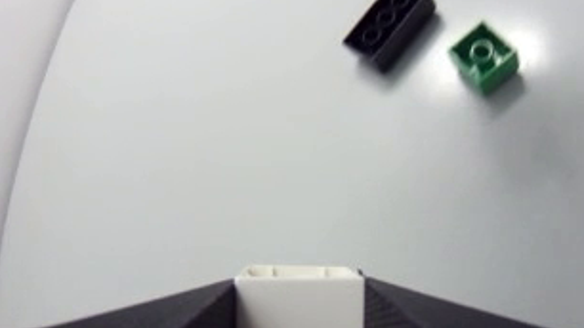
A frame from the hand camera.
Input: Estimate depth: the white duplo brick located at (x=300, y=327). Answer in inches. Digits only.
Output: 4.0
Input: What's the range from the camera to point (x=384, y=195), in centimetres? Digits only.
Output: 25.9
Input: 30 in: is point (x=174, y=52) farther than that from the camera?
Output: No
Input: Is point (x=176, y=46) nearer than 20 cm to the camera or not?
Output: No
